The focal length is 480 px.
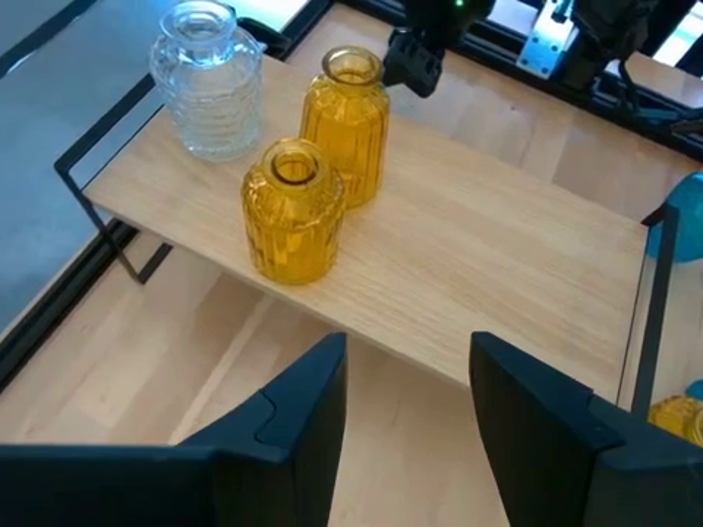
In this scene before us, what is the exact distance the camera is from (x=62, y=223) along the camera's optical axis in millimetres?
1398

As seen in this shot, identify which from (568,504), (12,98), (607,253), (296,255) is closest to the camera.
(568,504)

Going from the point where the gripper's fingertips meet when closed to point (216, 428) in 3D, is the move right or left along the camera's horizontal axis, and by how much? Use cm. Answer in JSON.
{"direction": "left", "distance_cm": 3.1}

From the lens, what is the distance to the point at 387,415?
0.439 metres

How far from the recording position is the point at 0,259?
132.5cm

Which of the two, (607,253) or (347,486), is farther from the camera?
(347,486)

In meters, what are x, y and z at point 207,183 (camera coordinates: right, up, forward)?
(-0.109, 0.060, 0.362)

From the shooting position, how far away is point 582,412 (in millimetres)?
67

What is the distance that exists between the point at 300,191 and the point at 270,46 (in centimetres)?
44.0

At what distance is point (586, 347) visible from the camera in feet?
1.091

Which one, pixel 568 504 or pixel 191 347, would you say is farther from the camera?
pixel 191 347

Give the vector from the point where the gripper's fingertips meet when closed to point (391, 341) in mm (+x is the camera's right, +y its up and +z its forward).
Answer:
(15, -33, 212)

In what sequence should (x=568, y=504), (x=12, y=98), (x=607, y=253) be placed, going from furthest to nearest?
(x=12, y=98) > (x=607, y=253) > (x=568, y=504)

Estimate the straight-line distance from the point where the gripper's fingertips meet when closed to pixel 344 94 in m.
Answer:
0.218

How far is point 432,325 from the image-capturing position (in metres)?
0.329

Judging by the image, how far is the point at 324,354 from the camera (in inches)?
3.54

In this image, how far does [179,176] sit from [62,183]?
1338mm

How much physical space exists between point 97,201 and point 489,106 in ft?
1.675

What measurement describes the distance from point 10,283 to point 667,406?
1502 millimetres

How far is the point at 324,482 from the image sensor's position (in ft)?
0.254

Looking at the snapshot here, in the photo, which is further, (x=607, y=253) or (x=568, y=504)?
(x=607, y=253)

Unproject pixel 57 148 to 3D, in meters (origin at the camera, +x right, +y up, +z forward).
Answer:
(-0.926, 0.362, 1.508)

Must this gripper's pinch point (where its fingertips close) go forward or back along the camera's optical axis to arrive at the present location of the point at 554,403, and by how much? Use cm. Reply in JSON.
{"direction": "back", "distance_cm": 4.0}

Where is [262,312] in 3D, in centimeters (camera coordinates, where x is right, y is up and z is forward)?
(-8.8, -4.9, 47.3)

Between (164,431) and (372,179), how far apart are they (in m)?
0.280

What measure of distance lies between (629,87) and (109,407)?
2.305 feet

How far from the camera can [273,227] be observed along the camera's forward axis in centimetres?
26.7
